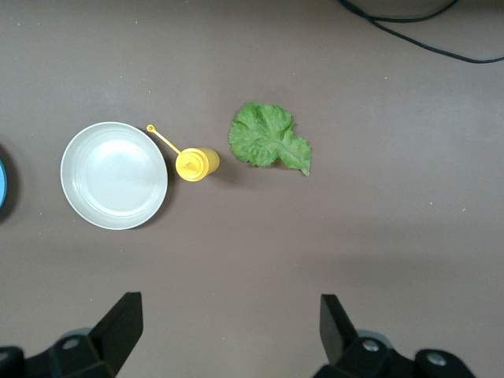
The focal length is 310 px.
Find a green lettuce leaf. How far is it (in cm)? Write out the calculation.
Pixel: (263, 138)
Opposite edges: (231, 129), (307, 143)
Apparent span = sqrt((307 - 231)^2 + (143 - 129)^2) = 77 px
True span: about 14.3 cm
Depth = focal length * true span / apparent span = 310 * 14.3 / 77 = 57.6 cm
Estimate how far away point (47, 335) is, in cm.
62.5
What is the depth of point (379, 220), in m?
0.582
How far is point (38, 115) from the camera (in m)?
0.570
